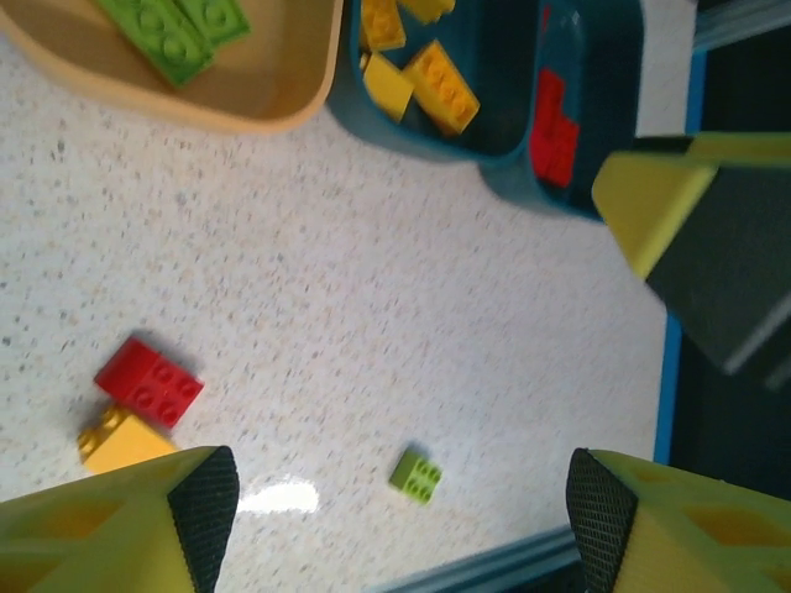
[request] If this photo were printed and then turned round through a full circle, which side would the orange-yellow container @ <267, 80> be on, left or right?
[reply] left
[request] If I pad the canvas so the orange-yellow container @ <267, 80> ends up centred, which side needs no padding, left or right?
[reply] right
